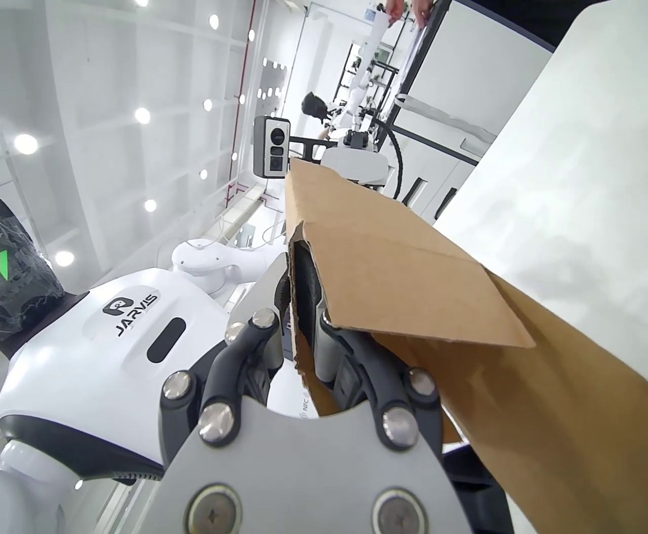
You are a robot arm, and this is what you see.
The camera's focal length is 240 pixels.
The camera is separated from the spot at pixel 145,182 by 450.0 centimeters.
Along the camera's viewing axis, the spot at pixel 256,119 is 27.3 centimeters out.
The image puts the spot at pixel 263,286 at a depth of 10.9 centimeters.
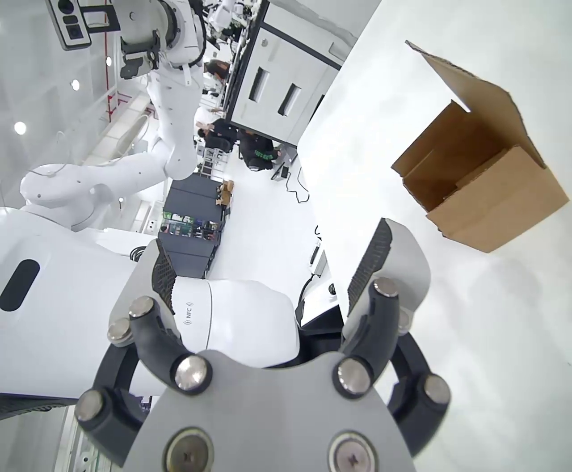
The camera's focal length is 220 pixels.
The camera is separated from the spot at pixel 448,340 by 21.8 centimeters.
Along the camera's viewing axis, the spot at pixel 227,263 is 404.9 centimeters out.
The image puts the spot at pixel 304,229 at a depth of 186.4 centimeters.
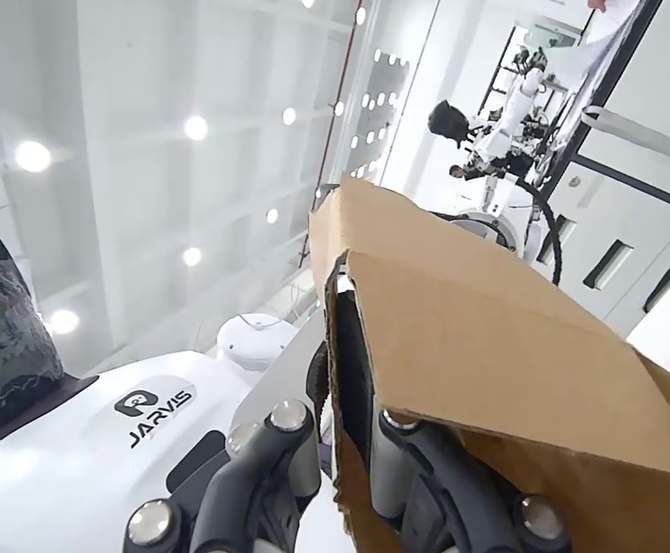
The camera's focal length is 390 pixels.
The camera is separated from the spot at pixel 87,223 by 418.4 centimeters.
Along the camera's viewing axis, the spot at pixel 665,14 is 60.3 centimeters out.
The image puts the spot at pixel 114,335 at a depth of 480.6 centimeters.
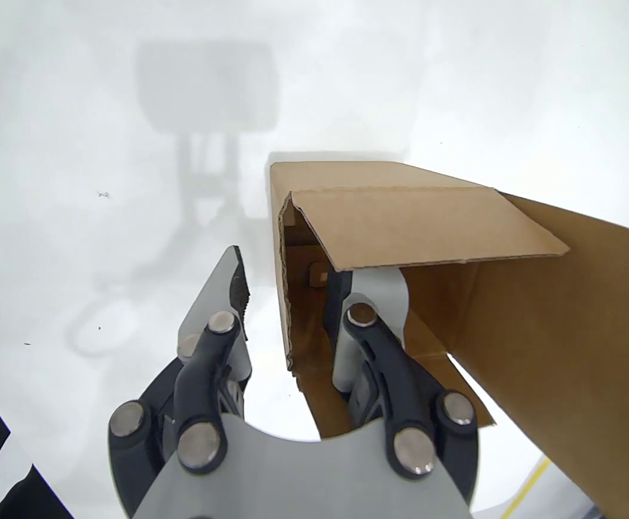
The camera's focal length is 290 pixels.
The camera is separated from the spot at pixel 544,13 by 15.7 centimeters.
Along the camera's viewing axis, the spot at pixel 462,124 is 17.9 centimeters out.
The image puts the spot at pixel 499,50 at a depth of 16.3 centimeters.
